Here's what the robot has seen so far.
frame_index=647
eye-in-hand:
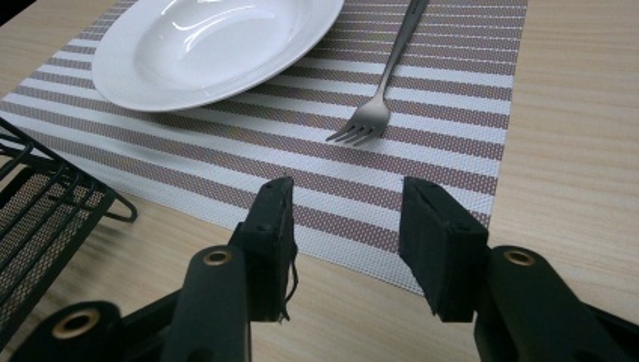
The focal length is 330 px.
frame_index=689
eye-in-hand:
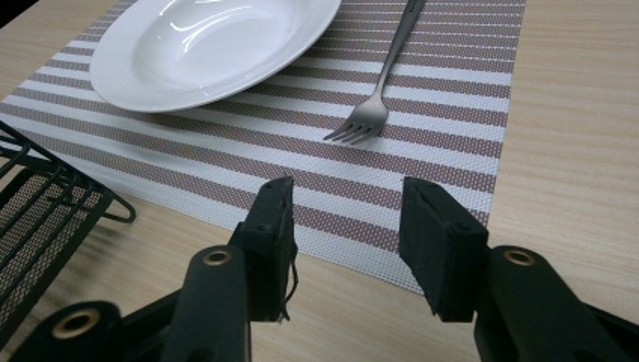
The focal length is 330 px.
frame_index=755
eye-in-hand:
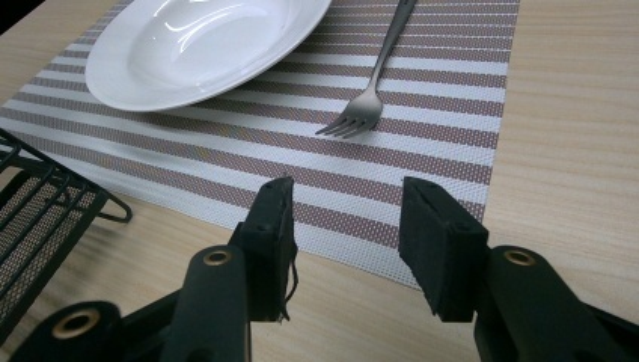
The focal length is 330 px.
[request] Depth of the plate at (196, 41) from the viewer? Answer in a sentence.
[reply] The z-distance from the camera to the plate at (196, 41) is 29.6 cm.
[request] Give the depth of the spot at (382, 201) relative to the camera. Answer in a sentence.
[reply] In camera coordinates, the spot at (382, 201) has a depth of 17.1 cm.
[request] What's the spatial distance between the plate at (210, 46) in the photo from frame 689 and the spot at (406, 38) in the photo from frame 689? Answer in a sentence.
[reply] Between the plate at (210, 46) in the photo from frame 689 and the spot at (406, 38) in the photo from frame 689, the distance is 16.8 cm.
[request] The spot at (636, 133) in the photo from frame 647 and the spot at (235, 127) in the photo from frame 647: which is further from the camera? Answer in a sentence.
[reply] Between the spot at (636, 133) in the photo from frame 647 and the spot at (235, 127) in the photo from frame 647, the one lying at greater depth is the spot at (235, 127) in the photo from frame 647.
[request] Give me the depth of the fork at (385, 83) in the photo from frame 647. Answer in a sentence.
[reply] The fork at (385, 83) in the photo from frame 647 has a depth from the camera of 22.0 cm.
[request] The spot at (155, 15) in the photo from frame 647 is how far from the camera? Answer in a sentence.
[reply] From where the picture was taken, the spot at (155, 15) in the photo from frame 647 is about 29.9 cm away.
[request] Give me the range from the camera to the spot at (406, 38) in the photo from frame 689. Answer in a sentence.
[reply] The spot at (406, 38) in the photo from frame 689 lies at roughly 24.3 cm from the camera.
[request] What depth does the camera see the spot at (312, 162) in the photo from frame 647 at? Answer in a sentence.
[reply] The spot at (312, 162) in the photo from frame 647 has a depth from the camera of 20.2 cm.
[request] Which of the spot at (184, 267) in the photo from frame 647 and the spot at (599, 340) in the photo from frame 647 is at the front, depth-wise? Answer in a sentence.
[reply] Between the spot at (184, 267) in the photo from frame 647 and the spot at (599, 340) in the photo from frame 647, the one closer to the camera is the spot at (599, 340) in the photo from frame 647.
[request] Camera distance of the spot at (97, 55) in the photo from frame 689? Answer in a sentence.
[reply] Measured from the camera, the spot at (97, 55) in the photo from frame 689 is 26.6 cm away.
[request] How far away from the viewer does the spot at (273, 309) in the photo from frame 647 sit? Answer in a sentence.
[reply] The depth of the spot at (273, 309) in the photo from frame 647 is 7.7 cm.
